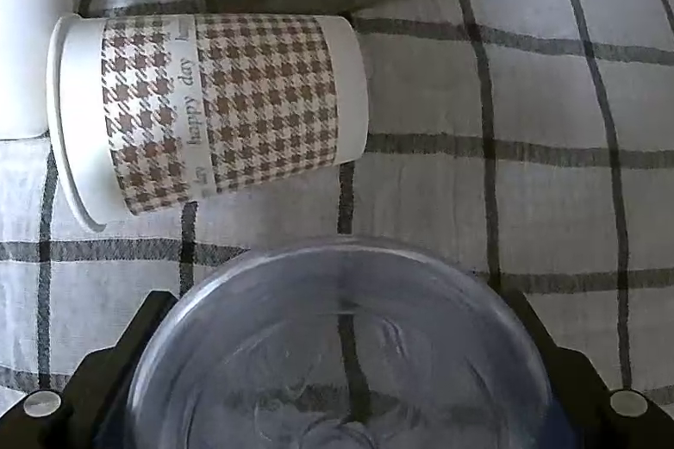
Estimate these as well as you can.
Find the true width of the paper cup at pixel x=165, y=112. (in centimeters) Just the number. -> 5.5
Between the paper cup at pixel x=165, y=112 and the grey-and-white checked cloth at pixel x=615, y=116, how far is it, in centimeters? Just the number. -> 18.5
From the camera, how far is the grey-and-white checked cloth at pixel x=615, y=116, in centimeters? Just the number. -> 21.1
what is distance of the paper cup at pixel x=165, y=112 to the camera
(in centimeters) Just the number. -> 14.0
